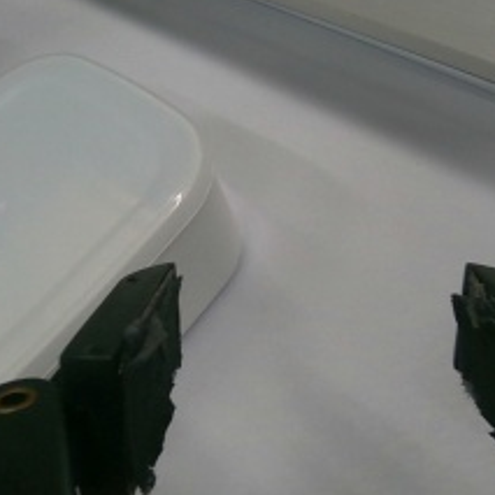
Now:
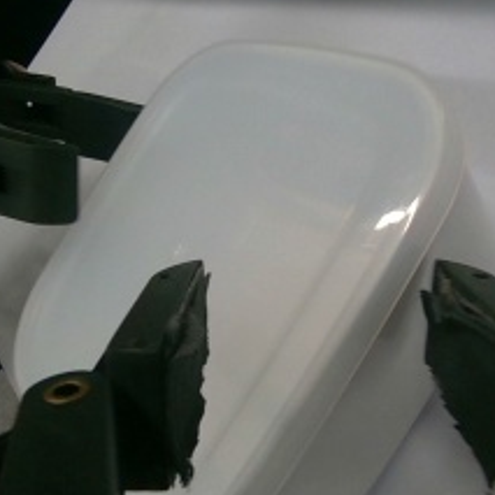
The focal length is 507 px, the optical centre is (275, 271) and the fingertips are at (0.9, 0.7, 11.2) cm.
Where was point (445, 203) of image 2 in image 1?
[199, 198]
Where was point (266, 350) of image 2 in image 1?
[53, 286]
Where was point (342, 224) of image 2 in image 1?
[129, 208]
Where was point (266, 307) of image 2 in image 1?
[60, 257]
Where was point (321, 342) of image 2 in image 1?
[93, 284]
